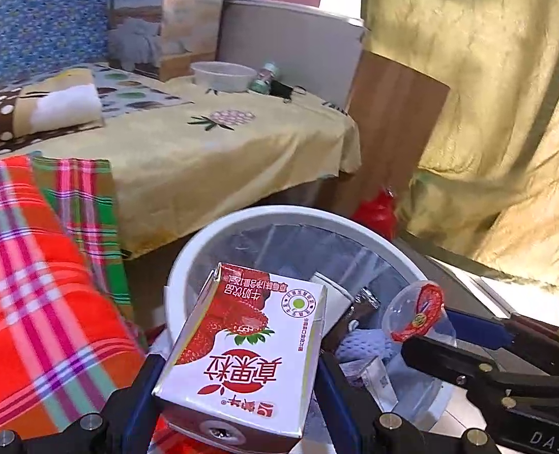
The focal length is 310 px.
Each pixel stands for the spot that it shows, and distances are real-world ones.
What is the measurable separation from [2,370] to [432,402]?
0.917 ft

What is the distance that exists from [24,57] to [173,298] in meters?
1.32

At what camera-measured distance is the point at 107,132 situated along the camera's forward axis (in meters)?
0.56

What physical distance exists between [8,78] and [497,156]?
5.744 ft

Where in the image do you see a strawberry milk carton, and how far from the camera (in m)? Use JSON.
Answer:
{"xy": [246, 360], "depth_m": 0.100}

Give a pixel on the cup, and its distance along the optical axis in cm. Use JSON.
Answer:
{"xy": [416, 314], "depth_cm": 17.5}

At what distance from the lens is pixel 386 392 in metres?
0.23

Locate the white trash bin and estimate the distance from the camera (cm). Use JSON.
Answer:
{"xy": [195, 253], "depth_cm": 23.3}

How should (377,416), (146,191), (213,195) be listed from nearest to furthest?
1. (377,416)
2. (146,191)
3. (213,195)

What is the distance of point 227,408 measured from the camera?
8.3cm

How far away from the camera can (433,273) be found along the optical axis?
3.371 feet

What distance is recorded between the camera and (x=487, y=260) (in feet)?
3.02

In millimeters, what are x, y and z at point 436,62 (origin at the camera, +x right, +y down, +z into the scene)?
(499, -533, 801)

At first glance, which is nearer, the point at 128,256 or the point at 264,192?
the point at 128,256

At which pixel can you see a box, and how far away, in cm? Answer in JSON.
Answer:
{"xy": [165, 19], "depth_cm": 85.4}

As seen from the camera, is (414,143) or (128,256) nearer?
(128,256)

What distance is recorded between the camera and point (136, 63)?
40.16 inches

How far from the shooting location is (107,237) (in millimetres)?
369

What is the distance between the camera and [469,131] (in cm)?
82.8

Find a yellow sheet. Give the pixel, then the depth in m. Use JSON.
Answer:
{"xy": [221, 151], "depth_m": 0.614}

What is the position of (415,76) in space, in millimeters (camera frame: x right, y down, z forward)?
(414, -467, 806)

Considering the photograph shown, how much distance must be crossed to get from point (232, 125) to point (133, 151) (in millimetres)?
263

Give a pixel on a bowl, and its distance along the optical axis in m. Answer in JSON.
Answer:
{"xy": [223, 75], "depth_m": 0.939}
